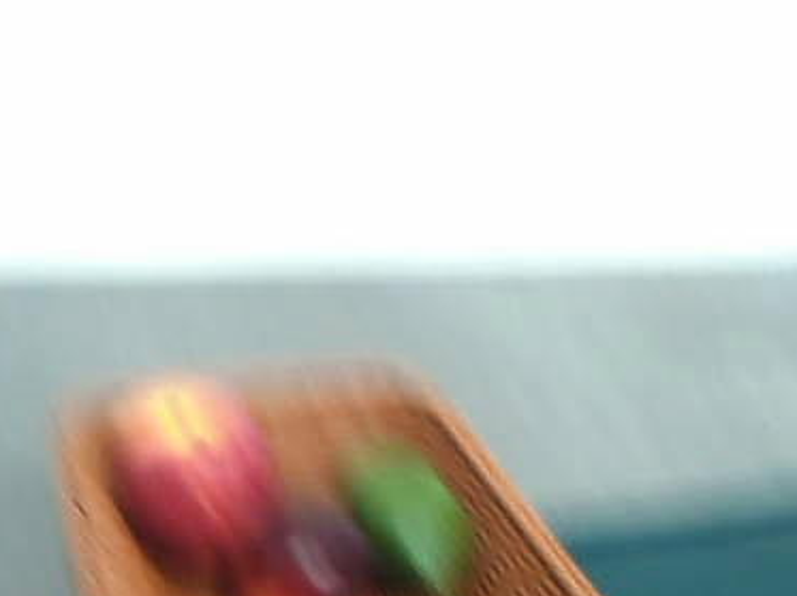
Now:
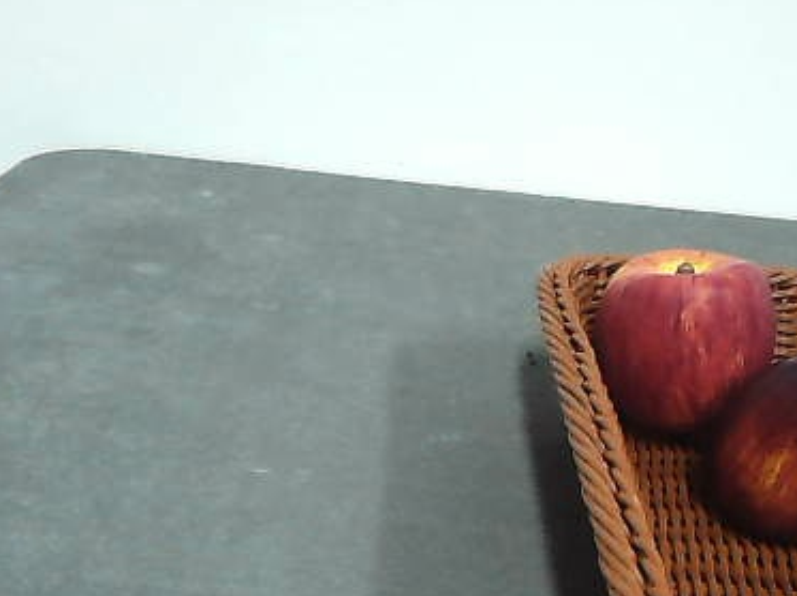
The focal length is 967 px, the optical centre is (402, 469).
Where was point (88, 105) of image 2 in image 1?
out of view
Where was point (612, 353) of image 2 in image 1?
[143, 523]
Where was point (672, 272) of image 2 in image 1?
[180, 447]
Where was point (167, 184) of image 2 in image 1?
out of view
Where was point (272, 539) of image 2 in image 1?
out of view
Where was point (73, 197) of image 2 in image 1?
out of view
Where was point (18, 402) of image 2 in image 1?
out of view
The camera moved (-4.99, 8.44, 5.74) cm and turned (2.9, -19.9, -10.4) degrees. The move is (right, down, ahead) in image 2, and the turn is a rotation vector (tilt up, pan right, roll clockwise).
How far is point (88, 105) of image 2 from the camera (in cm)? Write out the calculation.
Same point in image 1: out of view, so can't triangulate
Depth ≈ 67.4 cm
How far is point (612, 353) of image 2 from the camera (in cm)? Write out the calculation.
Same point in image 1: (143, 523)
Lens distortion: small
Corrected for the turn = (143, 523) rotated by (-2.9, 19.9, 10.4) degrees = (473, 554)
Disparity in y = 554 - 353 = 201 px
Pixels from centre = 554 - 469 = 85 px
Depth = (focal length × move down - pixels from centre × move ahead) / disparity = (967 × 8.44 - 85 × 5.74) / 201 = (8161.48 - 487.9) / 201 = 7673.58 / 201 = 38.2 cm
